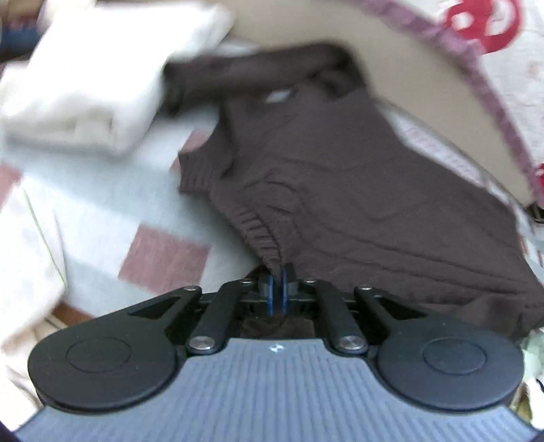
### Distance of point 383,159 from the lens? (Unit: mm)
That's 340 mm.

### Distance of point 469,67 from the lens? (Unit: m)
0.317 m or so.

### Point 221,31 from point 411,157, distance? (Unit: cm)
It comes to 41.0 cm.

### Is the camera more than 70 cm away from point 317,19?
No.

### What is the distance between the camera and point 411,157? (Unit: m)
It's roughly 0.371 m from the lens.

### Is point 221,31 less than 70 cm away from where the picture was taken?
Yes.

